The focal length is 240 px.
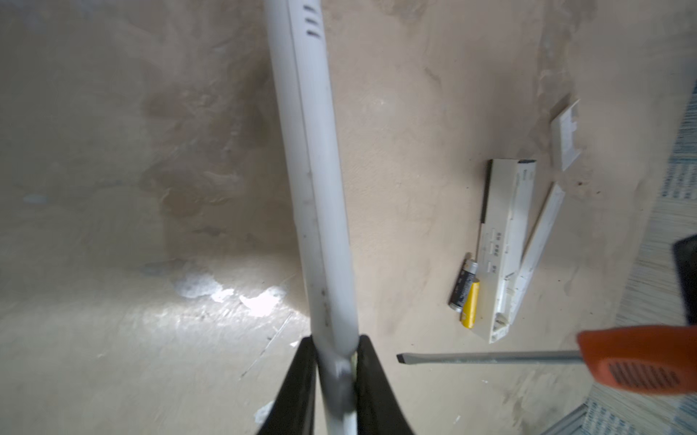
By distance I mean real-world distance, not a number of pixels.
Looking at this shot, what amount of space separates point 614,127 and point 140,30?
1.602ft

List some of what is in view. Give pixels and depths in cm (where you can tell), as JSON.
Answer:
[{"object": "screwdriver", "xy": [547, 356]}, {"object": "batteries", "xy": [464, 291], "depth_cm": 20.5}]

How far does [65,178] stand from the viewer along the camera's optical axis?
0.09m

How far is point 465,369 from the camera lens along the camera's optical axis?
0.814 ft

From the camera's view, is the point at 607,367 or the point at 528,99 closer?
the point at 607,367

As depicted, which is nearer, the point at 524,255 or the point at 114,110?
the point at 114,110

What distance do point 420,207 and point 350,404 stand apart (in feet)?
0.41

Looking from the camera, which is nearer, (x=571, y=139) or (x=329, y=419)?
(x=329, y=419)

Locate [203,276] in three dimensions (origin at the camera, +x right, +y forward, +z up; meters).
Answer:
(-0.062, 0.115, -0.029)

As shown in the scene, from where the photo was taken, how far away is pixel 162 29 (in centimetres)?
9.2

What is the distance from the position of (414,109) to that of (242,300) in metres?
0.14

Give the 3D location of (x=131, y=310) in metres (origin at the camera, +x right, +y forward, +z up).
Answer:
(-0.086, 0.104, -0.040)

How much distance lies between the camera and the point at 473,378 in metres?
0.26

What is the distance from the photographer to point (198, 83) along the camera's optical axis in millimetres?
100

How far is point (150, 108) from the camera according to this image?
9.5 centimetres

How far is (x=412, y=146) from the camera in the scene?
0.16 metres

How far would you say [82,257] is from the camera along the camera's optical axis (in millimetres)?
93

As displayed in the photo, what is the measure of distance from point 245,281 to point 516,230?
0.676 ft
